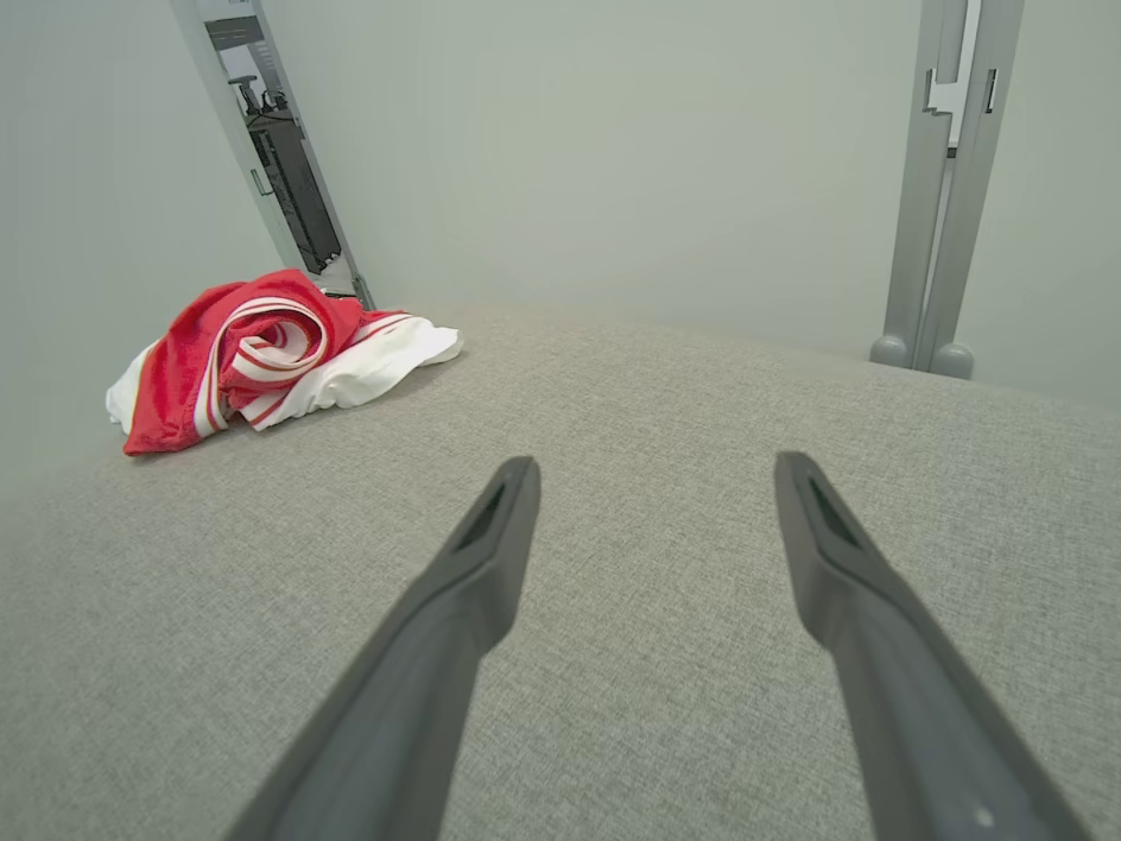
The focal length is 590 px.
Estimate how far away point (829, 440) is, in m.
0.295
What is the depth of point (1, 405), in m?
0.634
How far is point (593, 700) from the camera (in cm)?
19.3
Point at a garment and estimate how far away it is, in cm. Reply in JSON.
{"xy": [254, 355], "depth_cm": 34.4}
